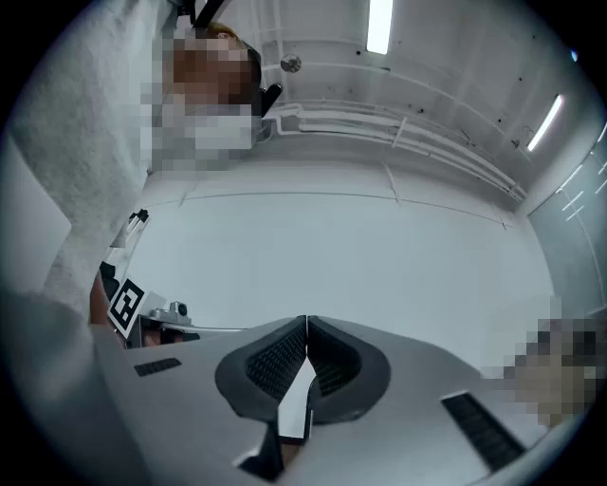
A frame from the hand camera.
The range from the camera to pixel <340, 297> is 36.4 inches.
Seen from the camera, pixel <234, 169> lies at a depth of 64.8 inches.
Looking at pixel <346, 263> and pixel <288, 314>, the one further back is pixel <346, 263>.
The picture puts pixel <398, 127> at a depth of 45.2 inches.
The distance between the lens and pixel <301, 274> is 39.6 inches.
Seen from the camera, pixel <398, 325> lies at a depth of 32.0 inches.
